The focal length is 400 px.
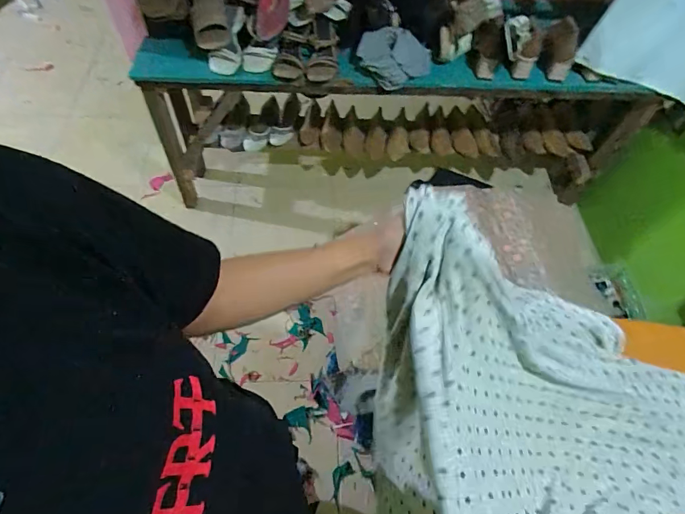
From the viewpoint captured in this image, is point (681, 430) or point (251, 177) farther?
point (251, 177)

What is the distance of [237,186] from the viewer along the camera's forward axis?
65.98 inches

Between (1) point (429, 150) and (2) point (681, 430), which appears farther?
(1) point (429, 150)

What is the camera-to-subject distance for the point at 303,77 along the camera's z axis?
107.9 centimetres

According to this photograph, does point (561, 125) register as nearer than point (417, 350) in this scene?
No

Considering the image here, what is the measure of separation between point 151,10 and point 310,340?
1.043 meters

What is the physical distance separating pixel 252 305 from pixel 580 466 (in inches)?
19.25

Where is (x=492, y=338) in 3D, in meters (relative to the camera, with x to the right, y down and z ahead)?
(0.190, 0.103, 0.511)

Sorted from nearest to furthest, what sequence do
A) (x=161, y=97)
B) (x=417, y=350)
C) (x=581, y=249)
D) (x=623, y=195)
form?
(x=417, y=350)
(x=161, y=97)
(x=623, y=195)
(x=581, y=249)

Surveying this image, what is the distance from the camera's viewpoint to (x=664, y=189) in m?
1.297

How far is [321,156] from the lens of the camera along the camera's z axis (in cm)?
168.7

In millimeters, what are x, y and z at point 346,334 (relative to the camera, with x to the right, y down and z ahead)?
(14, 259, 1348)

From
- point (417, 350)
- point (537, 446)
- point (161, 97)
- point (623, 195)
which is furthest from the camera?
point (623, 195)

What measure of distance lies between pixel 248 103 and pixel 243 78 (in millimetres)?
442

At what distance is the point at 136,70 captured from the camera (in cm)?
104.8

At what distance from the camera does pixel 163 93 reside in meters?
1.110

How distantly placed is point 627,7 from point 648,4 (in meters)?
0.042

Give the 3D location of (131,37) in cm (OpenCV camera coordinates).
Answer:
(-53.8, -55.8, 102.9)

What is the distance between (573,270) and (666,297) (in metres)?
0.307

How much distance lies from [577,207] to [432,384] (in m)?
1.451

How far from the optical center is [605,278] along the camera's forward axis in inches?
57.39

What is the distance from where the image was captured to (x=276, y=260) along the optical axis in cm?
44.8

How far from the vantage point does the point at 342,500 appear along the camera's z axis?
1.155 meters
